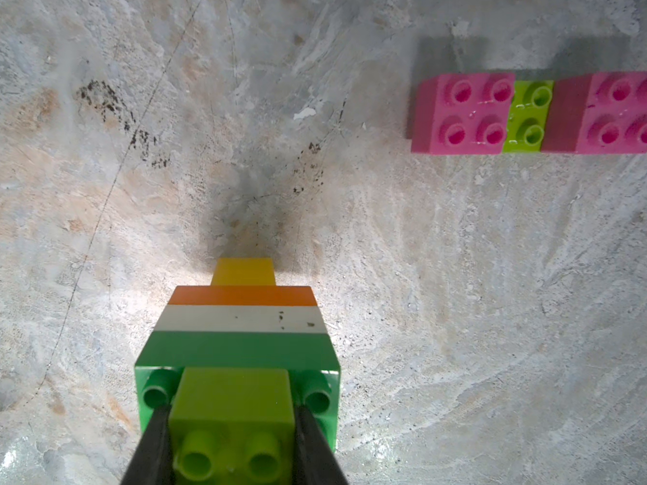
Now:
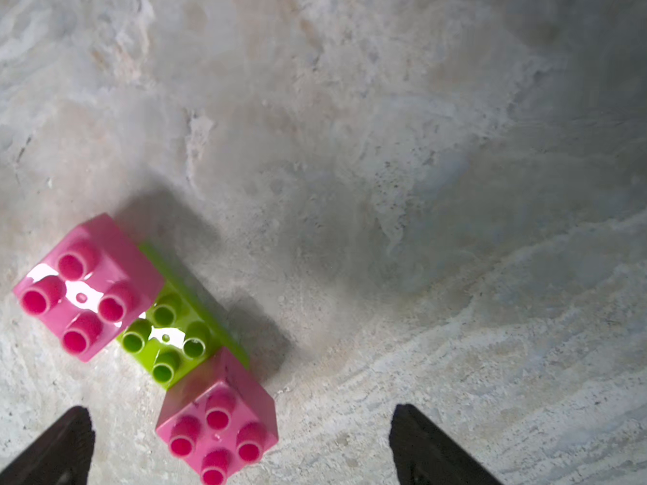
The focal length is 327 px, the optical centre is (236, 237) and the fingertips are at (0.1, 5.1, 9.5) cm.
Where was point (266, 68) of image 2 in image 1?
out of view
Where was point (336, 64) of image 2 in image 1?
out of view
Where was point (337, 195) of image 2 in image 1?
[576, 24]
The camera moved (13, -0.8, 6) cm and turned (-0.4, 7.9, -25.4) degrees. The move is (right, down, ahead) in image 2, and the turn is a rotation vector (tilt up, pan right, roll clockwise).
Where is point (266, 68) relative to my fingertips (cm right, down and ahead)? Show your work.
Match in image 1: out of view, so can't triangulate
Depth by eye ~ 11.1 cm
Right of the camera ~ 1.0 cm
Down from the camera ~ -5.4 cm
Offset = (right, down, depth) - fingertips = (1.0, -5.4, 11.1) - (0.1, 5.1, 9.5) = (0.9, -10.5, 1.6) cm
Between the fingers? no
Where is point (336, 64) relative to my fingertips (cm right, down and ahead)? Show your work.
Match in image 1: out of view, so can't triangulate
Depth by eye ~ 11.0 cm
Right of the camera ~ 3.3 cm
Down from the camera ~ -5.4 cm
Offset = (right, down, depth) - fingertips = (3.3, -5.4, 11.0) - (0.1, 5.1, 9.5) = (3.2, -10.5, 1.5) cm
Between the fingers? no
